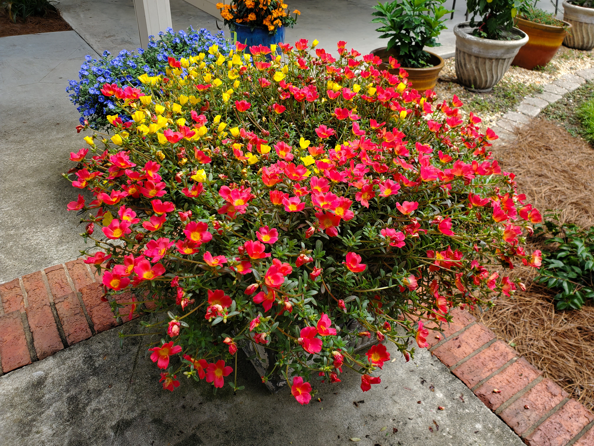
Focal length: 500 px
> Give me the direct distance from the gray concrete pot seen at (483, 58) to point (36, 300). Round it. Don't use digits.
two hundred thirty-four centimetres
> Give me the direct distance from the blue flowering groundcover seen at (135, 68) to the blue glazed pot seen at (259, 35). Round it. Don't use digits.
eighty-three centimetres
> Give me the direct distance from point (538, 64) to point (56, 304). Round it. Don't use digits.
three hundred six centimetres
> Guess how far the blue glazed pot seen at (259, 35) is from the lens. Round it. Don't use digits.
two hundred thirty-six centimetres
> Depth estimate for the blue flowering groundcover seen at (135, 68), please. Round it. Don't use digits.
one hundred seventy-one centimetres
> How far away does the gray concrete pot seen at (483, 58) sit from the point where this was shot? Round it. Don't use digits.
two hundred fifty-eight centimetres
